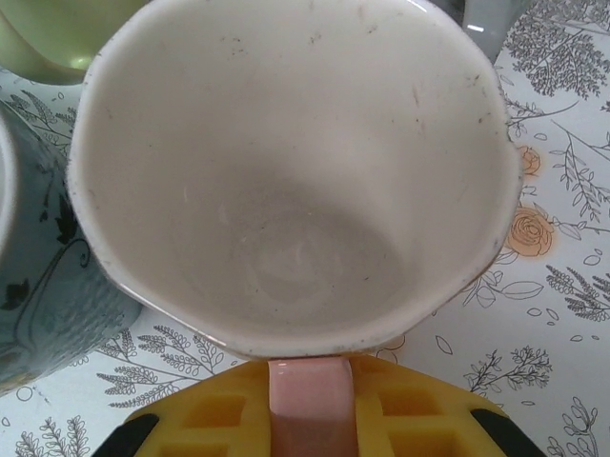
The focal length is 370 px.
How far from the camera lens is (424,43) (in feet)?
0.261

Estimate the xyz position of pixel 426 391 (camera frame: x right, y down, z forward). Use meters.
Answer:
(0.022, 0.031, 0.070)

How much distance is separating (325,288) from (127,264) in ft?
0.288

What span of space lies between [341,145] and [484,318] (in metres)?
0.111

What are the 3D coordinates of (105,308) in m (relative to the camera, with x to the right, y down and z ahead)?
(-0.066, 0.026, 0.120)

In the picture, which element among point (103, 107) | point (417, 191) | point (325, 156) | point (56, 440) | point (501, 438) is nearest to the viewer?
point (501, 438)

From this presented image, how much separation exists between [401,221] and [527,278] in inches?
4.20

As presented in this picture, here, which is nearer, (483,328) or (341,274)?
(341,274)

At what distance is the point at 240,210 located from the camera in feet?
0.442

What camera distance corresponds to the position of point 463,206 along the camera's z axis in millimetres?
78

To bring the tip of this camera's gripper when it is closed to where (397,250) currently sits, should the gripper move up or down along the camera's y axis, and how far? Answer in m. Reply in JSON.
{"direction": "up", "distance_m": 0.029}

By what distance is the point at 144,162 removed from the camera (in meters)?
0.087

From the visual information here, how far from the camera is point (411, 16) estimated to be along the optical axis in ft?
0.256

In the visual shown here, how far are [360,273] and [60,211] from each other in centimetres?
9.2

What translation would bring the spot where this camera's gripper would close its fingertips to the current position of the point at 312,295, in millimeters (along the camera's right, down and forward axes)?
(0, -10, 46)

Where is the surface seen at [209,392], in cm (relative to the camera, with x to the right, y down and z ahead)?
(-1.9, 3.1, 7.0)

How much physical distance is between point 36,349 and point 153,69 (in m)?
0.075

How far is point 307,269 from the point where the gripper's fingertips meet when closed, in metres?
0.053

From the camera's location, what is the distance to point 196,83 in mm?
93

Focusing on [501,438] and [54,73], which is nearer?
[501,438]

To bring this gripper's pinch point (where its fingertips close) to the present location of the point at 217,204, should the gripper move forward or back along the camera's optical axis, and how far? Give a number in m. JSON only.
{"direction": "forward", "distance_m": 0.029}

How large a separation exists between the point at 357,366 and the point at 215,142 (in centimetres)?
7.3

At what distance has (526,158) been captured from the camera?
19.8 centimetres

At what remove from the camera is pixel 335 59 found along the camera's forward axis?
96 millimetres

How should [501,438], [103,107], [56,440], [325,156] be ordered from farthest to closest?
[56,440], [325,156], [103,107], [501,438]

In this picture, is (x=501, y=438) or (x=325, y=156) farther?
(x=325, y=156)

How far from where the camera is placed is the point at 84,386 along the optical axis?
0.156 m
